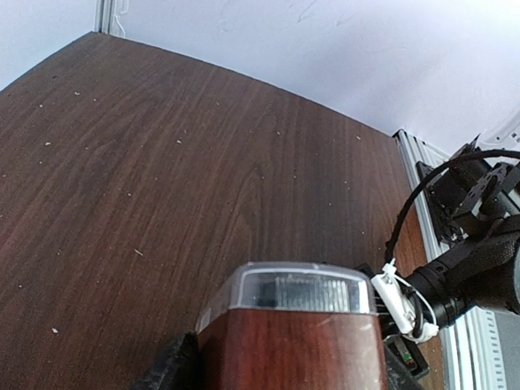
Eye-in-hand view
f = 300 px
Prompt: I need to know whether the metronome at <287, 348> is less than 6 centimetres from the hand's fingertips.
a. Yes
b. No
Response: a

